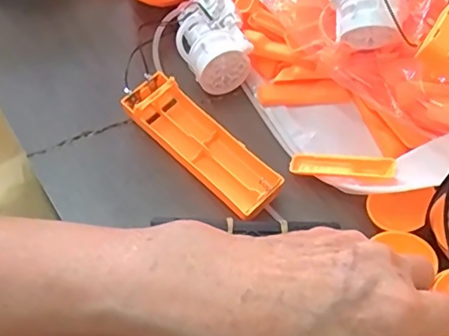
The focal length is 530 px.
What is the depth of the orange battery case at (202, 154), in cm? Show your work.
Edges: (138, 85), (267, 204)
Physical span ≈ 10.8 cm
Span in pixels = √((267 − 138)² + (204 − 85)²) = 176 px
Depth = focal length × physical span ÷ span in pixels = 530 × 10.8 ÷ 176 = 32.5 cm
